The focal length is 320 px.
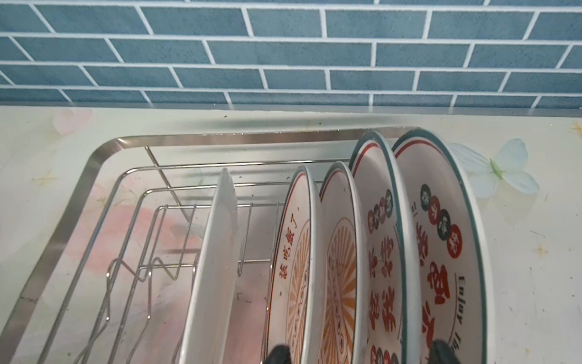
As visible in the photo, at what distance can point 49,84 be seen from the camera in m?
0.556

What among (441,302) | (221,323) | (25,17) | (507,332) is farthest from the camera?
(25,17)

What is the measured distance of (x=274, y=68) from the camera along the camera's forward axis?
0.456 metres

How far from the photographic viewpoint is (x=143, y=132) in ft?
1.619

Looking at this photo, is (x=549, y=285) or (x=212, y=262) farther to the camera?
(x=549, y=285)

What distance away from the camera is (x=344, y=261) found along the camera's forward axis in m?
0.193

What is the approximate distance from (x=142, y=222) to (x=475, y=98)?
471 mm

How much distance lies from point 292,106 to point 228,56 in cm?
10.7

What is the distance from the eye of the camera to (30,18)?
0.463 metres

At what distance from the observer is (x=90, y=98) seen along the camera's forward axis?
566 mm

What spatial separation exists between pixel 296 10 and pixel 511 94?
0.324m

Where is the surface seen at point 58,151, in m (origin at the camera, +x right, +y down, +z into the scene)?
(-0.300, -0.039, 0.498)

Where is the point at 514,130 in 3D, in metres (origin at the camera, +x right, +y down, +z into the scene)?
(0.310, -0.066, 0.391)

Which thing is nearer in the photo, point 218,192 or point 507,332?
point 218,192

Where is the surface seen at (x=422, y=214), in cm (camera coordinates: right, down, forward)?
(8.6, 2.0, 19.5)

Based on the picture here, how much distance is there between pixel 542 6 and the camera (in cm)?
31.4

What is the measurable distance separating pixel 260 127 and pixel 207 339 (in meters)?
0.324

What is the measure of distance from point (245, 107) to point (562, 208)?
443 mm

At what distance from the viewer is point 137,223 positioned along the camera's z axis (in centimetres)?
41.7

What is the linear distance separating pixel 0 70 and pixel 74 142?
0.522 ft

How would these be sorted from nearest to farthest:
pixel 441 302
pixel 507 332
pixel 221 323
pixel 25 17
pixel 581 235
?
pixel 441 302 < pixel 221 323 < pixel 507 332 < pixel 581 235 < pixel 25 17

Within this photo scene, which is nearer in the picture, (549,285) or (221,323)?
(221,323)

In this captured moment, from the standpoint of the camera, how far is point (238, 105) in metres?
0.509
